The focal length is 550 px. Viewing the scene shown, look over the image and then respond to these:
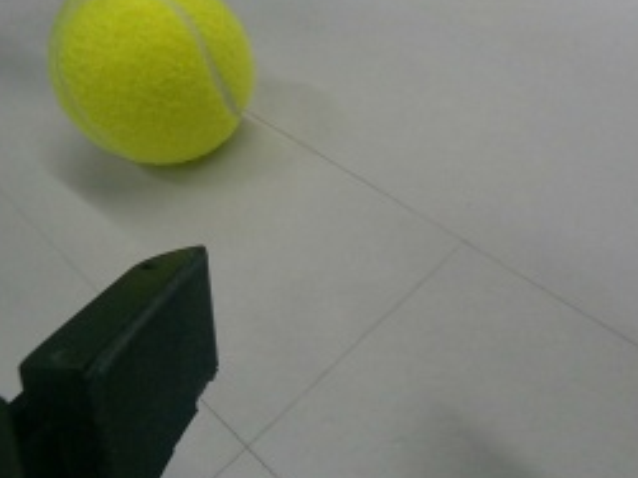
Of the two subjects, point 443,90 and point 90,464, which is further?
point 443,90

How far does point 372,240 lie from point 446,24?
5.94 inches

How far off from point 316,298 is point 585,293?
0.084 meters

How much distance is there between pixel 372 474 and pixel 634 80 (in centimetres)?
20.5

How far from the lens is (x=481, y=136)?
21.7cm

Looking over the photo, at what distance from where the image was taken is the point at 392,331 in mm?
162

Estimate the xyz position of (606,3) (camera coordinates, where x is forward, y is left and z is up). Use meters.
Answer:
(0.278, -0.153, 0.125)

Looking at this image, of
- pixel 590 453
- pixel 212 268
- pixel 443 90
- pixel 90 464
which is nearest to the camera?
pixel 90 464

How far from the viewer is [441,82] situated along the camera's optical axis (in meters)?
0.244

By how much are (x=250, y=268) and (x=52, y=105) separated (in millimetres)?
140

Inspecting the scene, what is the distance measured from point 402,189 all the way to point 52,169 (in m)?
0.138

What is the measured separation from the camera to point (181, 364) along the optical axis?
0.081 meters

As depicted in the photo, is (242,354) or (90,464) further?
(242,354)

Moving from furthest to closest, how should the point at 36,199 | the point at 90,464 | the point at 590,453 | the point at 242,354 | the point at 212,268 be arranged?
the point at 36,199 > the point at 212,268 > the point at 242,354 > the point at 590,453 > the point at 90,464

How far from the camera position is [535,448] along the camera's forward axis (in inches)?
5.26

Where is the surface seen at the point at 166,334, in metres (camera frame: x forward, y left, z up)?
(0.078, 0.020, -0.013)

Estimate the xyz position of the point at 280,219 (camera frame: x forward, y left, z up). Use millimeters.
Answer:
(198, 13, 7)

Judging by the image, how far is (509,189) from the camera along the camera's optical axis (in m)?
0.195

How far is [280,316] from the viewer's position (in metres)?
0.170

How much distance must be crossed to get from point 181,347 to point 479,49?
0.752ft

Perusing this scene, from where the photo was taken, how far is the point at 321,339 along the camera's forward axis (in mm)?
163

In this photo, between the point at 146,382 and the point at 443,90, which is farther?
the point at 443,90

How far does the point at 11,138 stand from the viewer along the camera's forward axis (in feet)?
0.812
